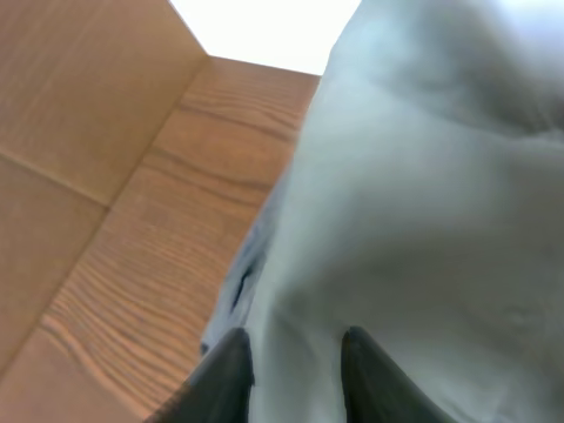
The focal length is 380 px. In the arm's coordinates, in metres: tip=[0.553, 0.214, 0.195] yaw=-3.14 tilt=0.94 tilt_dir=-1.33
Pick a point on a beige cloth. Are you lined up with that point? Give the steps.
Beige cloth: pixel (472, 240)
Going straight down, the gripper lands at: (378, 376)
Gap right in the picture ≈ 0.071 m
Gap up in the picture ≈ 0.084 m
Picture right, in the arm's axes = (cos(yaw), sin(yaw)) = (cos(-3.14), sin(-3.14)) = (-1.000, -0.002)
Picture up, in the arm's axes = (-sin(yaw), cos(yaw)) = (0.002, -1.000)
Move = gap right * picture right + gap up * picture up = 0.071 * (-1.000, -0.002) + 0.084 * (0.002, -1.000) = (-0.071, -0.084) m
New position = tip + move = (0.553, 0.214) + (-0.071, -0.084) = (0.482, 0.130) m
Distance to move = sqrt((-0.071)^2 + (-0.084)^2) = 0.110 m
Lined up (within 0.02 m)? 0.110 >= 0.02, so no
